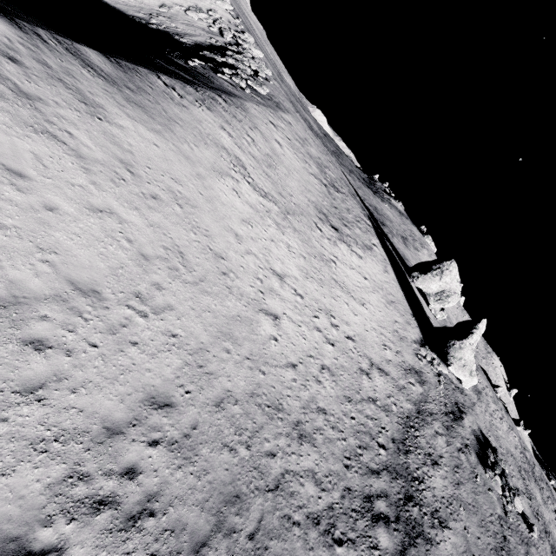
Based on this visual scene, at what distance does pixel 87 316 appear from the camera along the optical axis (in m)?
8.12

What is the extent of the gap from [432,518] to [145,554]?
17988 millimetres

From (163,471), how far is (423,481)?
1823 cm

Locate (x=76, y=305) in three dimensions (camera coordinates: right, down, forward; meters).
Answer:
(-5.79, 0.79, 8.01)

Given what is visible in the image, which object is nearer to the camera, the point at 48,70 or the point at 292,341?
the point at 48,70

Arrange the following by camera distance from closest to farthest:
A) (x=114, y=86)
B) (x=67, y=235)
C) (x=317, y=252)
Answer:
(x=67, y=235)
(x=114, y=86)
(x=317, y=252)

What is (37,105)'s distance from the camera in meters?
9.35

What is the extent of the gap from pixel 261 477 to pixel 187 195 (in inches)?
503

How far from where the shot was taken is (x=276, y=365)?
1417 centimetres

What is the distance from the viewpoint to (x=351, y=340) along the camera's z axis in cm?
2098

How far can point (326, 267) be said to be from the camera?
23.2 meters

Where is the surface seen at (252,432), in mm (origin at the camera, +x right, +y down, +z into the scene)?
(-1037, 6240, 11250)

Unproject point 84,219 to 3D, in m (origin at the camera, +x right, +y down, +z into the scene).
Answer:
(-6.40, -1.94, 9.20)

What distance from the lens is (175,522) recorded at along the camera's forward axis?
768 centimetres

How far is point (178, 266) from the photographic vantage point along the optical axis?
11.8 metres

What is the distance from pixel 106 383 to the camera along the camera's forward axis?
7.84 metres

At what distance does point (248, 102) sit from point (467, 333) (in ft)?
107

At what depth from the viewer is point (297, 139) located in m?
32.0

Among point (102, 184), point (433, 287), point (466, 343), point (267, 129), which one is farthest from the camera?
point (433, 287)

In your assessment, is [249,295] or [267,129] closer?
[249,295]

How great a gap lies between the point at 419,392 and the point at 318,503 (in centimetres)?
1611

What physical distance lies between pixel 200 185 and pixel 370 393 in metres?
17.5

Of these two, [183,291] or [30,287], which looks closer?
[30,287]
